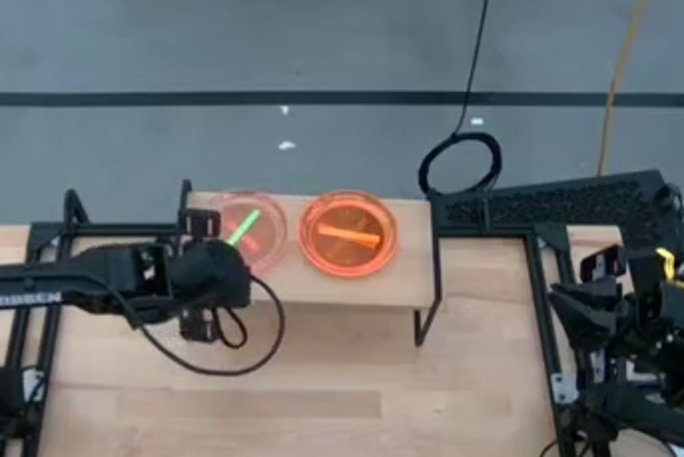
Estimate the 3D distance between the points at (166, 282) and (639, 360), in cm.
55.5
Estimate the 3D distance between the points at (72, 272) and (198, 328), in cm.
22.1
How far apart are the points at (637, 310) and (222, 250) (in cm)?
47.8
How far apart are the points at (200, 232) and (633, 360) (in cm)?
52.9
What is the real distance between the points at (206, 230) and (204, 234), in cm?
0.6
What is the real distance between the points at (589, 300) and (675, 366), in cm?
13.8
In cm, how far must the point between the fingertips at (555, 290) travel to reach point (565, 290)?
1.4
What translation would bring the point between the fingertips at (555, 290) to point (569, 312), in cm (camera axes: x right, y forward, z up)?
1.7, 0.2, -2.4
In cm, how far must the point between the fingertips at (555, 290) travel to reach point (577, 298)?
3.9
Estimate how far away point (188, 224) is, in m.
0.83
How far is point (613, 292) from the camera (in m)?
0.71
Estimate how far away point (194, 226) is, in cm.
82.4
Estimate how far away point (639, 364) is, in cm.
74.9
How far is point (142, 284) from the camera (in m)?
0.71
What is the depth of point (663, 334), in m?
0.68
